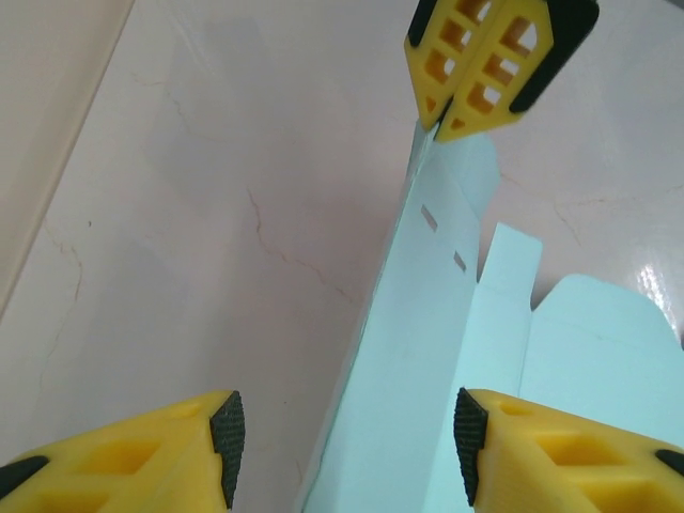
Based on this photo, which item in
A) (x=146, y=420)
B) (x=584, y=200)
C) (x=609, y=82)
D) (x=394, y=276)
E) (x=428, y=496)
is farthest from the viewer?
(x=609, y=82)

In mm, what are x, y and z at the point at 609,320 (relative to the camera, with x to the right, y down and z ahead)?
(179, 43, 279)

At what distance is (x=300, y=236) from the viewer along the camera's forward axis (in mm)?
356

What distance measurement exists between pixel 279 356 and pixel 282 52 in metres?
0.345

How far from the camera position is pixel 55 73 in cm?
46.0

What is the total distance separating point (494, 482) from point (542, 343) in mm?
236

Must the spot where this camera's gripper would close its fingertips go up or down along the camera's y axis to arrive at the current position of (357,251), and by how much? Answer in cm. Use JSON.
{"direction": "up", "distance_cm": 3.8}

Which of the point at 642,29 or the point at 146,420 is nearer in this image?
the point at 146,420

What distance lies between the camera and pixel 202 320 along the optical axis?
0.335 metres

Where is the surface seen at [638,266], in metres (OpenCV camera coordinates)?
(0.210, 0.008, 0.296)

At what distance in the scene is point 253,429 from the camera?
290 millimetres

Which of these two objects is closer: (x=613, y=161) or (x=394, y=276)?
(x=394, y=276)

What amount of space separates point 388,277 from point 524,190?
8.33 inches

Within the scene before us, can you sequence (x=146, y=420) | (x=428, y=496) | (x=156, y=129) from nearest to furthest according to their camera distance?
(x=146, y=420) → (x=428, y=496) → (x=156, y=129)

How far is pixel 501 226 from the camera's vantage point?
322mm

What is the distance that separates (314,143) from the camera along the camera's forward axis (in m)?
0.401

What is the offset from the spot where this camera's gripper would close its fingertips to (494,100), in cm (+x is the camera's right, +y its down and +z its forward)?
(5.4, -9.1, 5.9)

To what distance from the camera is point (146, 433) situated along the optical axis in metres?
0.071

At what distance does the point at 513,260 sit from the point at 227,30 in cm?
43.8

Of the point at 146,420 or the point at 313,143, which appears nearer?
the point at 146,420

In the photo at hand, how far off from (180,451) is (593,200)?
349 mm

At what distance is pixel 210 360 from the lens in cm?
31.8

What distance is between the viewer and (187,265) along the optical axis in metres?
0.362

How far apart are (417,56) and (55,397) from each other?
0.358 meters

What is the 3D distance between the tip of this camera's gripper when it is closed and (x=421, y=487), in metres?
0.165

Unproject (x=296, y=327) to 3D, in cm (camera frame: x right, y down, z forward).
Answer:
(-3.5, 5.4, 31.9)

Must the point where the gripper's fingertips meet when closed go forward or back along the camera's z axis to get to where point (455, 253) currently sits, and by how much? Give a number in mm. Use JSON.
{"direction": "forward", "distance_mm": 151}
